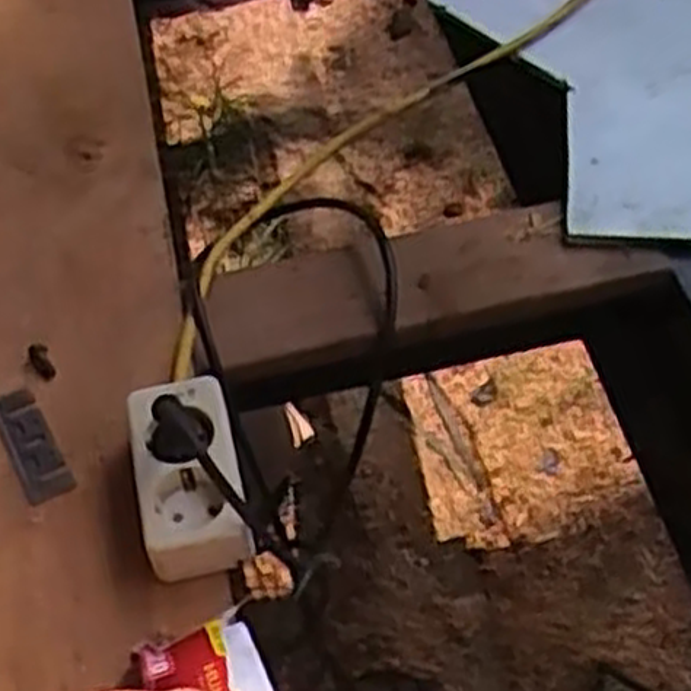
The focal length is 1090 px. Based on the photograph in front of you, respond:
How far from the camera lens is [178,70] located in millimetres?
2710

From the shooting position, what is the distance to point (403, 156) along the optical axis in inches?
93.58

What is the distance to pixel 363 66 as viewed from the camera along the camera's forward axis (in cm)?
267.4

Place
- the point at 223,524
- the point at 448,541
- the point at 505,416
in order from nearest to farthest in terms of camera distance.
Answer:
the point at 223,524 → the point at 448,541 → the point at 505,416

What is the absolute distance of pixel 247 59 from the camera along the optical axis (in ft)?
8.699

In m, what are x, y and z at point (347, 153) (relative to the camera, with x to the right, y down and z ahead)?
(0.005, -0.404, 2.342)

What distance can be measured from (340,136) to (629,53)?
1.491 meters

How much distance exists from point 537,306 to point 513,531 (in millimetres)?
1039

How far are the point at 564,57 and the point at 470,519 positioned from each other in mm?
985

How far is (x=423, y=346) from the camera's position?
0.749m

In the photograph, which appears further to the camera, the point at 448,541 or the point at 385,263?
the point at 448,541

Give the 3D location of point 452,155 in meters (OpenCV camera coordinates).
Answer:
(0.231, -0.408, 2.379)

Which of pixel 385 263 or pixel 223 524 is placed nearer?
pixel 223 524

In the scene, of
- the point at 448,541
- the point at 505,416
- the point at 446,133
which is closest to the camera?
the point at 448,541

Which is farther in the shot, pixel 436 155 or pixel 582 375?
pixel 436 155

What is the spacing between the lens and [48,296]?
739 mm

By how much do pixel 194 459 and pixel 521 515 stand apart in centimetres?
122.2

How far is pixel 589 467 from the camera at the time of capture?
5.934 ft

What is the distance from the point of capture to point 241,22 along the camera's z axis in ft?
8.925

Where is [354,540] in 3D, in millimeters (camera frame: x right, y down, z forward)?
(15, 307, 1712)

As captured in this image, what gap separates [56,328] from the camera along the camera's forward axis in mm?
717

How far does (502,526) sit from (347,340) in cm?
108.0

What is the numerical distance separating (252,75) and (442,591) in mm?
1467
